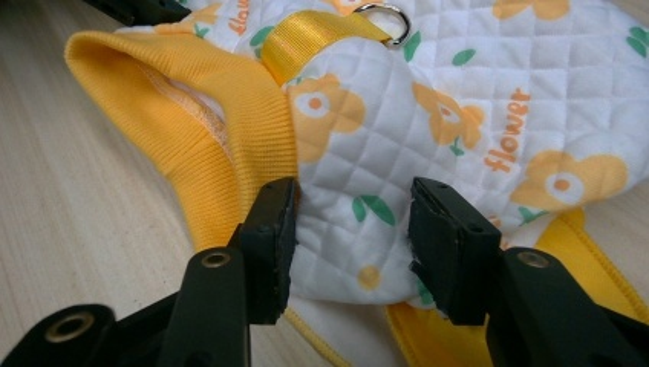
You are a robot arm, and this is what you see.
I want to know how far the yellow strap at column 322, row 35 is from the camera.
9.6 centimeters
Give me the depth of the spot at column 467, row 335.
9.3 centimeters
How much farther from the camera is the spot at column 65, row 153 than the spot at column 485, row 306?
7.5 centimeters
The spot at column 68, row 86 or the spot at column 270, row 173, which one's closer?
the spot at column 270, row 173
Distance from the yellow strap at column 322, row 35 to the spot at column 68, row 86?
14.0 centimeters
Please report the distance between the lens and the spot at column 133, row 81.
11.8 centimeters
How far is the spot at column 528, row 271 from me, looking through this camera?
6.2 centimeters
